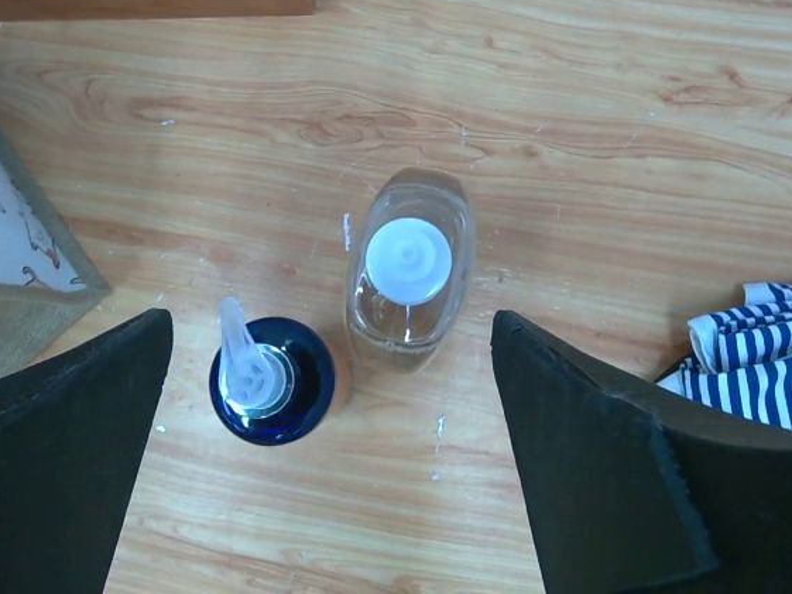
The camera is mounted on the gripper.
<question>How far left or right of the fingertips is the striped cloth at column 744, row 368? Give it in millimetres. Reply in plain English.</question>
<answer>221 mm right, more or less.</answer>
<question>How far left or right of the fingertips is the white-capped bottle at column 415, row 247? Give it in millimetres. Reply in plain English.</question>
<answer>28 mm right, more or less.</answer>
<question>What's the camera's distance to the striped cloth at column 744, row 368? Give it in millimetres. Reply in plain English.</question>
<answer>It's about 298 mm away.</answer>
